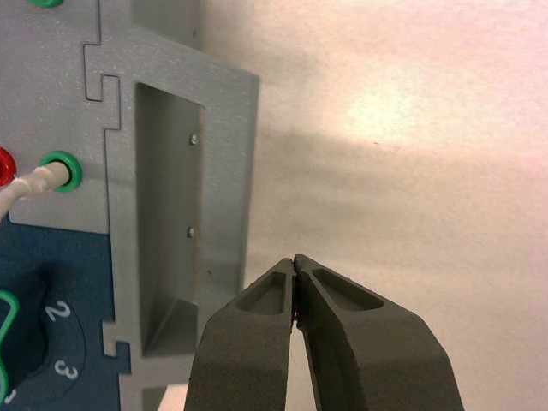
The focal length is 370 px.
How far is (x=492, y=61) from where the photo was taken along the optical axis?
0.185 m

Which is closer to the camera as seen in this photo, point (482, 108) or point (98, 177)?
point (98, 177)

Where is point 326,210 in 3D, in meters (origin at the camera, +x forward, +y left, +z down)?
(0.217, -0.031, 0.003)

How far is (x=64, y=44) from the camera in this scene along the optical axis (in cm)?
10.9

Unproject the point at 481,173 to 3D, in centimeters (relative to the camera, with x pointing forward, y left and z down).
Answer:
(20.3, -11.7, -1.8)

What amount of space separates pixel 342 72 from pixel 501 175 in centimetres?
10.7

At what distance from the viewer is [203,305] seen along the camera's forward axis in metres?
0.138

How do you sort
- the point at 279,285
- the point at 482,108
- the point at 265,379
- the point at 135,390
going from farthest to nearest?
1. the point at 482,108
2. the point at 135,390
3. the point at 279,285
4. the point at 265,379

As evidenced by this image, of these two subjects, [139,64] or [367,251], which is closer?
[139,64]

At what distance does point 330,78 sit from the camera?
0.194m

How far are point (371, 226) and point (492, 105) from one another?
91 millimetres

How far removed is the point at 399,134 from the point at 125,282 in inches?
6.14

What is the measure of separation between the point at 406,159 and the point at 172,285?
0.141 metres

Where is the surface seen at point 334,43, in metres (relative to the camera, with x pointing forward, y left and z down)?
(0.189, -0.031, -0.085)

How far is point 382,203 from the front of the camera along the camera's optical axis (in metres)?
0.213

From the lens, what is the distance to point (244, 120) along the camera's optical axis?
0.378ft

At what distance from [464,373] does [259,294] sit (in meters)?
0.217

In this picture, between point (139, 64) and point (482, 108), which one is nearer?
point (139, 64)

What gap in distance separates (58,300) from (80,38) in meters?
0.095

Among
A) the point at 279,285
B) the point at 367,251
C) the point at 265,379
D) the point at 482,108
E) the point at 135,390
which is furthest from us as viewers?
the point at 367,251

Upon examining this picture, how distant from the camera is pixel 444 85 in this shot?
19.1 cm

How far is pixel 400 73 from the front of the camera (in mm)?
191

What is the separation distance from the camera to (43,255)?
0.436 feet
